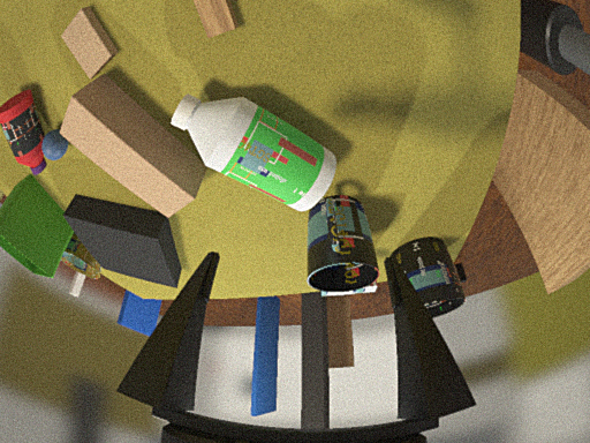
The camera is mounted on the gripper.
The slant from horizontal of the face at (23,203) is 90°.
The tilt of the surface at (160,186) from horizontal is 0°.
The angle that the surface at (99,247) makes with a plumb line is 90°.
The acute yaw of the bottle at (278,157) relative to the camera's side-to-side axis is 37°.
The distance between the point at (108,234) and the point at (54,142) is 177mm.
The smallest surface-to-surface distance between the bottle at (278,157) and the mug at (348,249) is 30mm.
